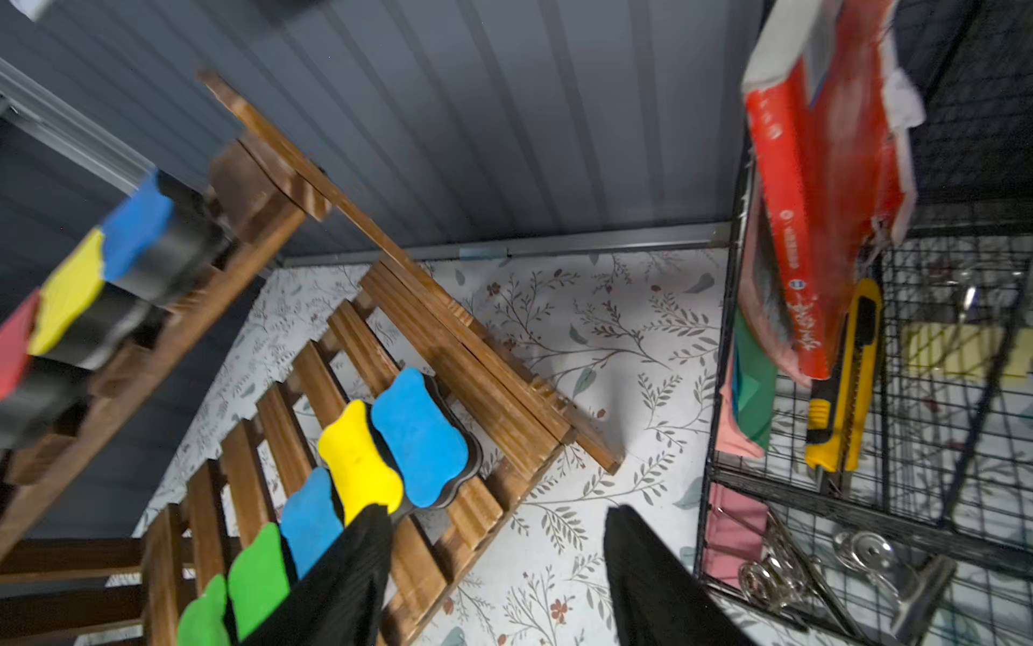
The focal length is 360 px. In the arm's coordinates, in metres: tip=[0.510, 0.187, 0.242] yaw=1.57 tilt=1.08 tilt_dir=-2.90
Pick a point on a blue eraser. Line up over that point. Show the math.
Blue eraser: at (418, 436)
Where the gripper would land: (629, 551)
Gap right in the picture ≈ -0.078 m
Gap up in the picture ≈ 0.045 m
Picture right, in the arm's axes = (cos(yaw), sin(yaw)) = (cos(1.57), sin(1.57)) = (0.001, 1.000)
Picture up, in the arm's axes = (-sin(yaw), cos(yaw)) = (-1.000, 0.001)
Move = gap right * picture right + gap up * picture up = -0.078 * (0.001, 1.000) + 0.045 * (-1.000, 0.001) = (-0.045, -0.078) m
New position = tip + move = (0.510, 0.187) + (-0.045, -0.078) = (0.465, 0.109) m
Distance to move = sqrt((-0.045)^2 + (-0.078)^2) = 0.090 m
Lined up before moving (within 0.02 m)? 0.090 >= 0.02, so no
